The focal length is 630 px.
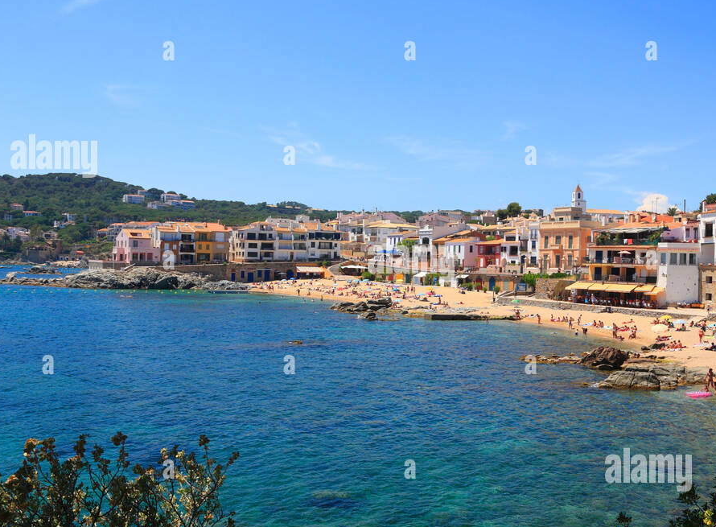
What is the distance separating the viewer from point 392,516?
1739 centimetres

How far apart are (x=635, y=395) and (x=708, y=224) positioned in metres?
33.9

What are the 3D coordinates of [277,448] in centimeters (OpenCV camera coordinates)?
(-301, 704, 2403)

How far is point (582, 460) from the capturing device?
70.4 feet

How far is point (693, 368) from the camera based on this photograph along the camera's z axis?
120ft

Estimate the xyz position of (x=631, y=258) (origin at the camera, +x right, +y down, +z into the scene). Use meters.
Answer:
(28.62, -0.52, 64.19)

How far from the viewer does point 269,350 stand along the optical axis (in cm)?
4901

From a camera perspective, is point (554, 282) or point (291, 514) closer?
point (291, 514)

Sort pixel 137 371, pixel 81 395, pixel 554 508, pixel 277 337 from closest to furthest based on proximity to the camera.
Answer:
pixel 554 508, pixel 81 395, pixel 137 371, pixel 277 337

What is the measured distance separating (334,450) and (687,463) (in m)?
12.6

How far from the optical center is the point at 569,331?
186 feet

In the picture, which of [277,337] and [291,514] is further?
[277,337]

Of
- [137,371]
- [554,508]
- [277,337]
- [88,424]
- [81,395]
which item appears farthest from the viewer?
[277,337]

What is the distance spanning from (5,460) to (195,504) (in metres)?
18.0

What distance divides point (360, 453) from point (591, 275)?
52.7 m

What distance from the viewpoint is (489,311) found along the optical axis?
69440 mm

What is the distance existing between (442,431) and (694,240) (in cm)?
4599

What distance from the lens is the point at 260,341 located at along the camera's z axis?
5363 cm

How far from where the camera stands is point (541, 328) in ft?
194

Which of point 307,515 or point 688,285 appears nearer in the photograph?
point 307,515

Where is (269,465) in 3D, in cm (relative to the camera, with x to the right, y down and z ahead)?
(-307, 703, 2200)

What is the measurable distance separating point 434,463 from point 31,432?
1660 cm

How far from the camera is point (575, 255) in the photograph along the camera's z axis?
75.5 meters
